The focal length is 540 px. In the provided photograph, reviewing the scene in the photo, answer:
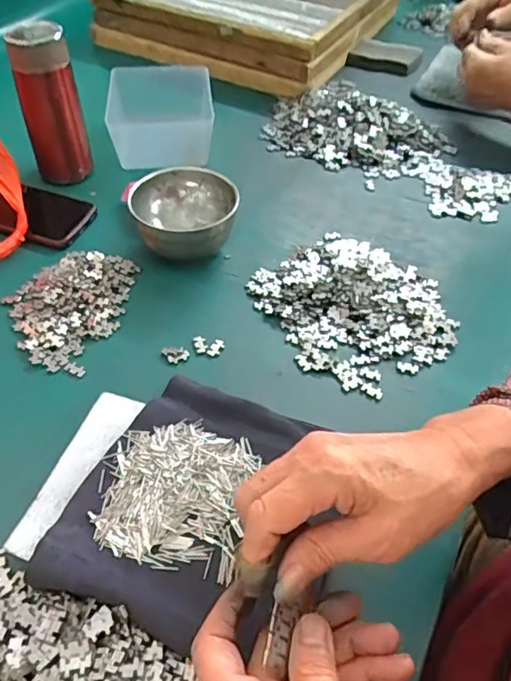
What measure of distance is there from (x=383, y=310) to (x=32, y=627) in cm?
37.5

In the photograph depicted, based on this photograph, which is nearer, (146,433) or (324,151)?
(146,433)

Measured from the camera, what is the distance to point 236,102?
2.555ft

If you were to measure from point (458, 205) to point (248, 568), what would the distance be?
1.648ft

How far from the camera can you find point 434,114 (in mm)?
749

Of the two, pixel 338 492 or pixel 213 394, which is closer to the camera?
pixel 338 492

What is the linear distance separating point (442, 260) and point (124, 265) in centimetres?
32.7

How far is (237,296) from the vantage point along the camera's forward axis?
527 millimetres

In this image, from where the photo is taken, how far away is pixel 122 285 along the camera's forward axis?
525mm

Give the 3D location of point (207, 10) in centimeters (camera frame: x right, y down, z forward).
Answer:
(-7.0, -47.8, 77.5)

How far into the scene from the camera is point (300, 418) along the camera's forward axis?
43.2 cm

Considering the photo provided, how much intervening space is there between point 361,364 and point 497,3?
56.2 centimetres

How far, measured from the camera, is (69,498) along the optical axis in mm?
374

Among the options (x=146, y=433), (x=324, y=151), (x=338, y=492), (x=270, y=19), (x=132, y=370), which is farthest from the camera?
(x=270, y=19)

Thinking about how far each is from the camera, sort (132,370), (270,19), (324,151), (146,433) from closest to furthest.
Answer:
(146,433)
(132,370)
(324,151)
(270,19)

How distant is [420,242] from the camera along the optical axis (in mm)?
586

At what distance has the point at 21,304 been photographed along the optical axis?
498mm

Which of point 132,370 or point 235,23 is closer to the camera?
point 132,370

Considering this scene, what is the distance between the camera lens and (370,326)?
49.7cm

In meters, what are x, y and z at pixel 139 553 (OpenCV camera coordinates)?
(-0.076, 0.140, 0.352)

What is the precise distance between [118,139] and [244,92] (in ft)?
0.85

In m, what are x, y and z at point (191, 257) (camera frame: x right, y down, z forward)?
(-0.064, -0.083, 0.534)

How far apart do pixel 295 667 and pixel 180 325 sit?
0.31 metres
